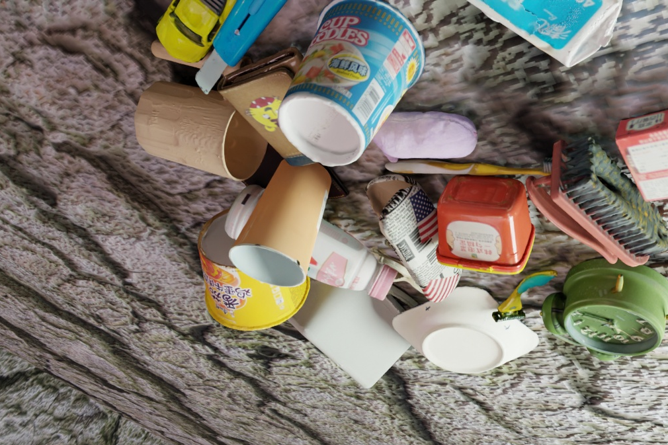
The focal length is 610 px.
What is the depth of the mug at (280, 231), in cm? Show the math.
Endpoints: (295, 166), (262, 282)
Physical size: about 12.5 cm
Size in the image = sqrt((295 - 262)^2 + (282 - 166)^2) = 121 px
Depth = focal length * physical size / size in the image = 610 * 12.5 / 121 = 63.0 cm
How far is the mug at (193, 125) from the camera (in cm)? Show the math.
Endpoints: (136, 109), (267, 149)
Physical size: about 13.7 cm
Size in the image = sqrt((267 - 136)^2 + (149 - 109)^2) = 137 px
Depth = focal length * physical size / size in the image = 610 * 13.7 / 137 = 61.0 cm
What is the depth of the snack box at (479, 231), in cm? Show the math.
Endpoints: (485, 176), (485, 272)
Physical size: about 9.4 cm
Size in the image = 272 - 176 = 96 px
Depth = focal length * physical size / size in the image = 610 * 9.4 / 96 = 59.7 cm
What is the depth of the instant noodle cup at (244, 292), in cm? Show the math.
Endpoints: (200, 232), (296, 313)
Physical size: about 16.1 cm
Size in the image = sqrt((296 - 200)^2 + (313 - 232)^2) = 126 px
Depth = focal length * physical size / size in the image = 610 * 16.1 / 126 = 77.9 cm
